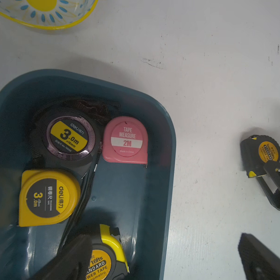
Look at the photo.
[request] how far sideways is the black-and-yellow tape measure located at [268, 151] from the tool tip
[reply] right: 21.8 cm
[request] Can you confirm the storage box located at [77, 76] lies to the right of the end effector? Answer yes or no.
[reply] no
[request] The patterned bowl located at [36, 14] — how much sideways and how much up or down to line up?
[reply] left: 13.5 cm, up: 13.5 cm
[request] For the fingertips to meet the black round tape measure located at [68, 136], what sideways, vertical and forward/back shift is required?
[reply] left: 9.3 cm, up: 2.3 cm, forward: 9.2 cm
[request] Along the gripper's forward direction, how far do the fingertips have left to the black-and-yellow tape measure located at [268, 151]?
[reply] 20.4 cm
[request] fingertips to the storage box located at [77, 76], forward component along the tool axis only?
[reply] 9.7 cm
[request] Depth of the patterned bowl located at [36, 14] from the viewer?
[reply] 17.7 cm
